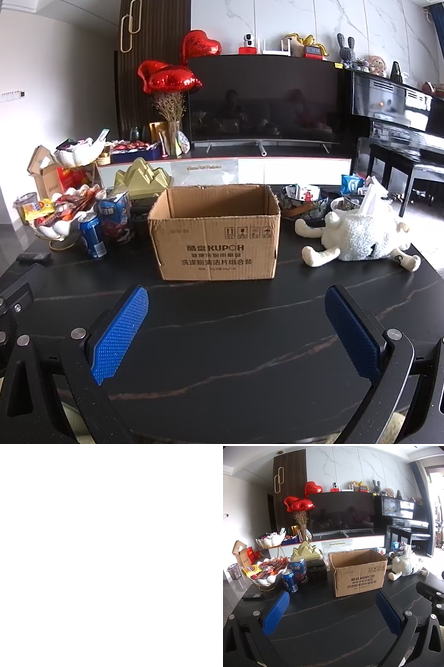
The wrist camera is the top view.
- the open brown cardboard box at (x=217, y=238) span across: 9.1 inches
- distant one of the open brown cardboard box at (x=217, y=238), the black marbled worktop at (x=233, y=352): The open brown cardboard box
